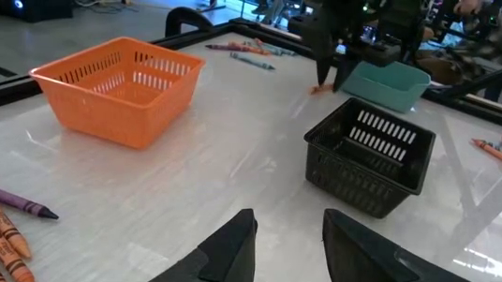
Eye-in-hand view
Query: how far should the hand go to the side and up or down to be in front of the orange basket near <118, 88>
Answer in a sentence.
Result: Aligning the claw with the orange basket near <118, 88> in the gripper's frame takes 195 mm left and 24 mm up.
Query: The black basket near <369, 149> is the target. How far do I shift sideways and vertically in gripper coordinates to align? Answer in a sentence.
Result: The sideways and vertical offset from the gripper's axis to the black basket near <369, 149> is 131 mm right and 53 mm down.
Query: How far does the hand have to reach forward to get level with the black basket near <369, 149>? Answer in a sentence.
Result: The remaining forward travel before the fingers are even with the black basket near <369, 149> is 287 mm.
